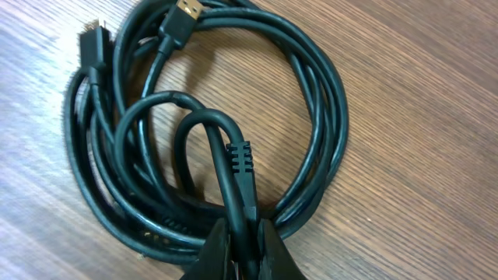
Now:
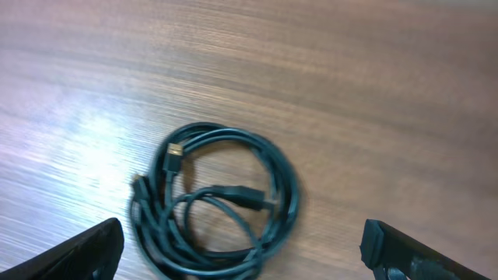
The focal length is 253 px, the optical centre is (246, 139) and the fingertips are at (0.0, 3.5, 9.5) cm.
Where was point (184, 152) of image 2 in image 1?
[200, 24]
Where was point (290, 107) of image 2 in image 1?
[379, 28]
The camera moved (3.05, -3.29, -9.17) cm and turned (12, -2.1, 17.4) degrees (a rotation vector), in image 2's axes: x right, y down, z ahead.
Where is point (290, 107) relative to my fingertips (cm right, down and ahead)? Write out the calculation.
Match in image 1: (379, 28)
Lens distortion: small
Without the rotation = (379, 28) rotated by (-12, 2.1, -17.4) degrees = (350, 52)
Parallax in x = 350 − 290 = 60 px
Pixels from centre = 350 − 246 = 104 px
Depth = (focal length × move right − pixels from centre × move ahead) ÷ parallax = (253 × 3.05 − 104 × (-9.17)) ÷ 60 = (771.65 − (-953.68)) ÷ 60 = 1725.33 ÷ 60 = 28.8 cm
Right of the camera = (x − centre x) × depth ÷ focal length = (290 − 246) × 28.8 ÷ 253 = 5.0 cm
Down from the camera = (y − centre y) × depth ÷ focal length = (107 − 139) × 28.8 ÷ 253 = -3.6 cm
From the fingertips = (right, down, depth) − fingertips = (5.0, -3.6, 28.8) − (0.0, 3.5, 9.5) = (5.0, -7.1, 19.3) cm
Would the fingertips close on that exact spot? no
